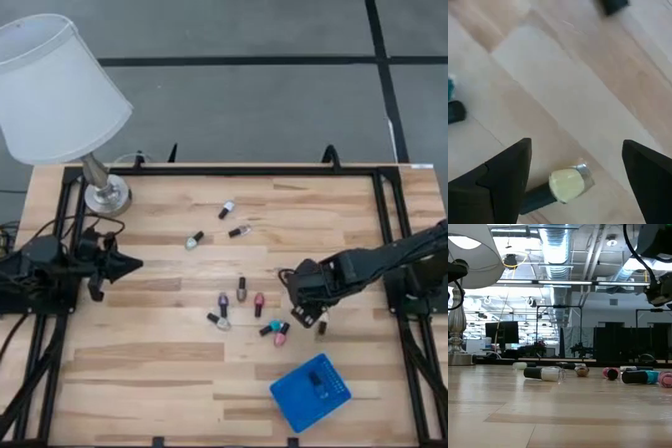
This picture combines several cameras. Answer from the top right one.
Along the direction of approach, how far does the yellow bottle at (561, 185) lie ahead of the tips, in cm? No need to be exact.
Something like 3 cm.
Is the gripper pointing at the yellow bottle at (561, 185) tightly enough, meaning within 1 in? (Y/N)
N.
